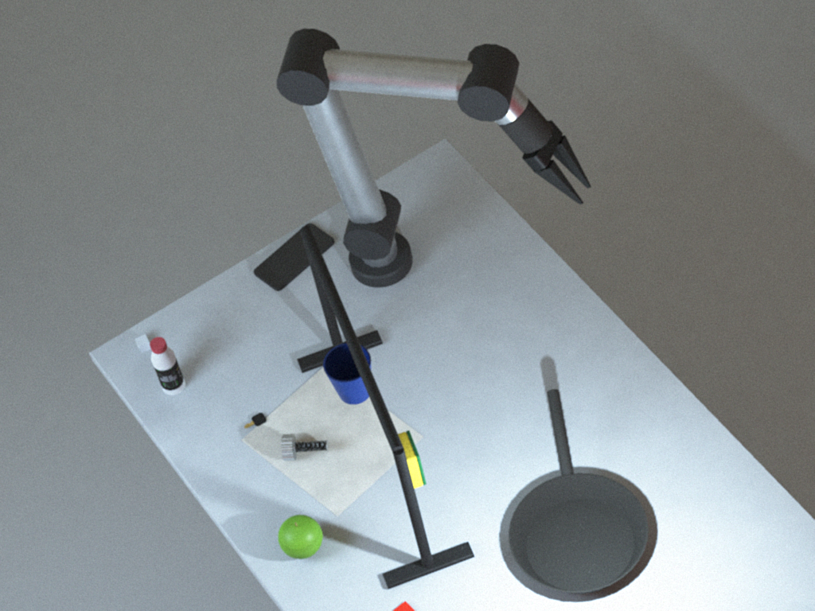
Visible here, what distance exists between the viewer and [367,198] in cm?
436.1

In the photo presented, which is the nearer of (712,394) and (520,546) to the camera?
(520,546)

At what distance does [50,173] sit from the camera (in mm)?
5789

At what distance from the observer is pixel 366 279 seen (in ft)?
14.792

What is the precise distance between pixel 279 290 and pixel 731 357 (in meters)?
1.141

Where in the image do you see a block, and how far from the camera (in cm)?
[142,343], 449.7 cm

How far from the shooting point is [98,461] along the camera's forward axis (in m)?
5.247

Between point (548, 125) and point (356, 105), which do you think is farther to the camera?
point (356, 105)

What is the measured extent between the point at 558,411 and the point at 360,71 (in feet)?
2.279

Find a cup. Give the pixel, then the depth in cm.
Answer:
[346,374], 405.8 cm

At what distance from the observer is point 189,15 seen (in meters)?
6.048

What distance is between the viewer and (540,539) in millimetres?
4133

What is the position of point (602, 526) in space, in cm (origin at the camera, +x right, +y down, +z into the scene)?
(33.7, 38.3, 413.0)

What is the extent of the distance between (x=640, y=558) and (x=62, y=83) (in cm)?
250.9

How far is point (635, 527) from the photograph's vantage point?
4.106m

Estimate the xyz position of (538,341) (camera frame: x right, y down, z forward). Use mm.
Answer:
(241, 67, 4394)

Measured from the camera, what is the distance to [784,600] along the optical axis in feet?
13.113

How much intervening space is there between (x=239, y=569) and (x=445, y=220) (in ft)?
3.081

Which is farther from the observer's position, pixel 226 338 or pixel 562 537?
pixel 226 338
